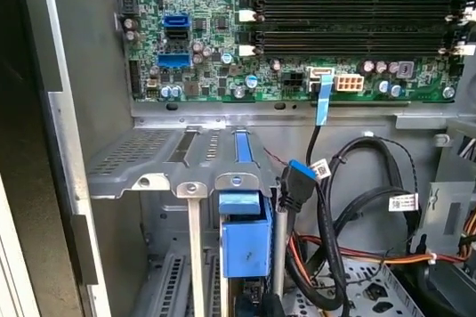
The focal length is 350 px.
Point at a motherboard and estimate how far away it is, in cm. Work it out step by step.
Pixel: (228, 46)
Opposite edges: (125, 46), (473, 46)
Span in the image = 473 - 125 = 348 px
True span ≈ 24.0 cm
Distance = focal length × true span / span in the image = 350 × 24.0 / 348 = 24.1 cm
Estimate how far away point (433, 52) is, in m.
0.247
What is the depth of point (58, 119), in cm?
12.0
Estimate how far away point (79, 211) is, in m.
0.134
